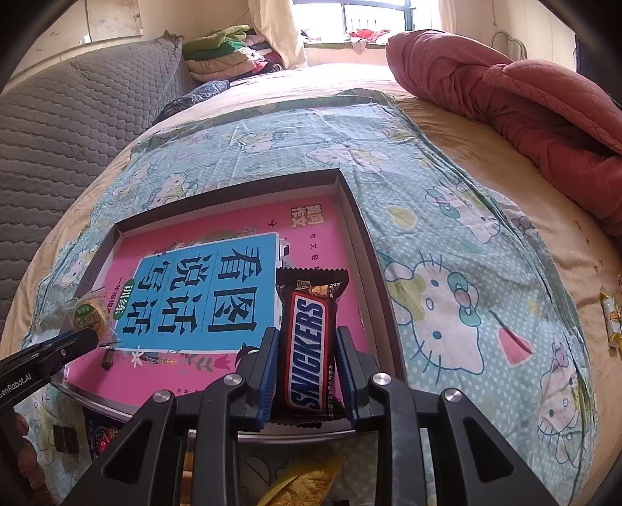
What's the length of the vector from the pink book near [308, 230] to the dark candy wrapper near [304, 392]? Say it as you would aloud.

Fifteen centimetres

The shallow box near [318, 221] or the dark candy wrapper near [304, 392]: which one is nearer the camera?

The dark candy wrapper

